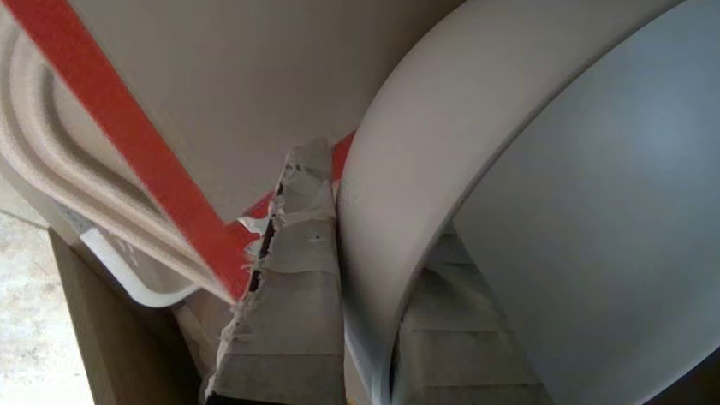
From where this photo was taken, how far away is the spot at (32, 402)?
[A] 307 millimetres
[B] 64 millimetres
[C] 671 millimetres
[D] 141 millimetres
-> C
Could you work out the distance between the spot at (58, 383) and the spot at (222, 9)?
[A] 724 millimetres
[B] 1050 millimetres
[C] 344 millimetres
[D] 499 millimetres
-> A
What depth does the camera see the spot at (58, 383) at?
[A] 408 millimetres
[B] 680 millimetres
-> B
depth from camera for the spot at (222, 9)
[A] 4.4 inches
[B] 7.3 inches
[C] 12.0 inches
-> A
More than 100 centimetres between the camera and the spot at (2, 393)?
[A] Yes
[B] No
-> B
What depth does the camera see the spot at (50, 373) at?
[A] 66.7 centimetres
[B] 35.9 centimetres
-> A
